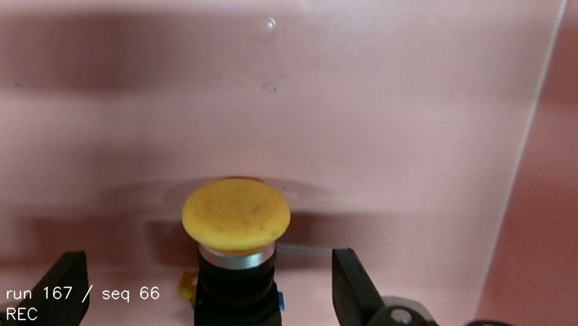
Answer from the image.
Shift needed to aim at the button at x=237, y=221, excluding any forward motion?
1.0 centimeters right / 2.4 centimeters up
